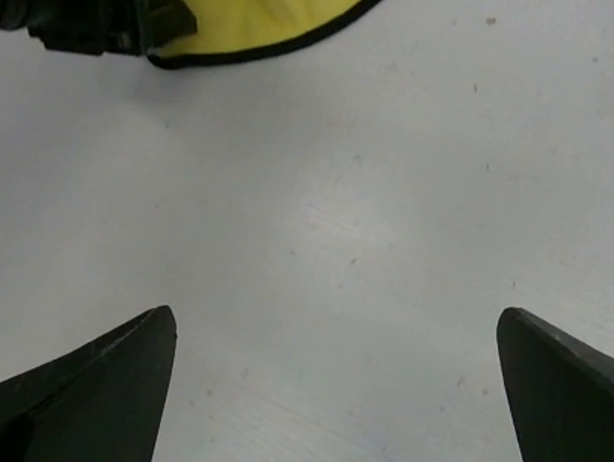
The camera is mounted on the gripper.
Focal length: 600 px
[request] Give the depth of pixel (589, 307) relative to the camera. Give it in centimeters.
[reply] 33.1 cm.
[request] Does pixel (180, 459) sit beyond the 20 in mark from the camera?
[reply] No.
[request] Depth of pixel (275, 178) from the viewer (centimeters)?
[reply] 42.4 cm.
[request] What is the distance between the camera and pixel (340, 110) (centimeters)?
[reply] 41.6 cm.
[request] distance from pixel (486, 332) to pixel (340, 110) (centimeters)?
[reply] 18.0 cm.
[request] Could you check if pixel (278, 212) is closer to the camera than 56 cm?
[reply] Yes.
